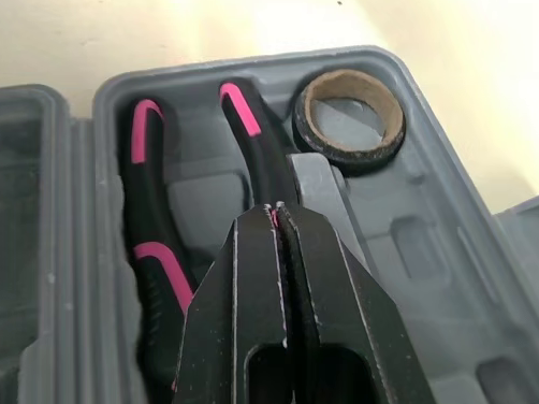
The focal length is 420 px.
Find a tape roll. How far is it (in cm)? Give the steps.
Position in the image: (346, 84)
Edges: (301, 92), (399, 147)
Apparent size = √((399 − 301)² + (147 − 92)²) = 112 px
Actual size ≈ 3.9 cm
Depth = focal length × actual size ÷ apparent size = 420 × 3.9 ÷ 112 = 14.6 cm
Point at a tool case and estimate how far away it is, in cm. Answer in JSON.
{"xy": [14, 305], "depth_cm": 12.3}
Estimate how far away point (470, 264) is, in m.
0.12
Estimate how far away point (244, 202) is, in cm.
14.0
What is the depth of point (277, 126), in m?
0.15
